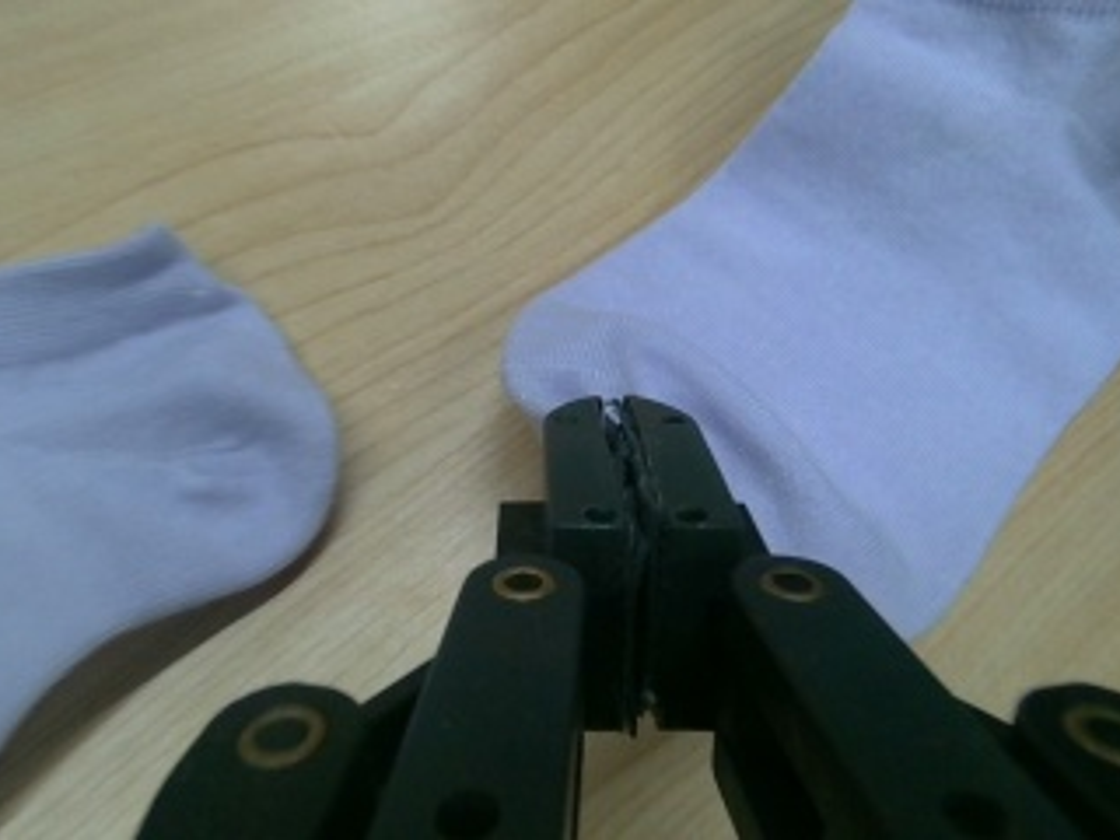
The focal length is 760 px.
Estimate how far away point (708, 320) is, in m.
0.133
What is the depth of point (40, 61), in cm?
16.8
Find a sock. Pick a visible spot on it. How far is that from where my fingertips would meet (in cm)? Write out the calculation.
Where the fingertips would meet: at (600, 470), depth ≈ 11.4 cm
Sock: at (883, 306), depth ≈ 14.0 cm
Ahead = object depth - fingertip depth = 14.0 - 11.4 = 2.6 cm
Right of the fingertips ≈ 5.5 cm
Down from the fingertips ≈ -2.9 cm
Straight-line distance = √(ahead² + right² + down²) = √(2.6² + 5.5² + (-2.9)²) = 6.7 cm
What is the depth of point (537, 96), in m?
0.178
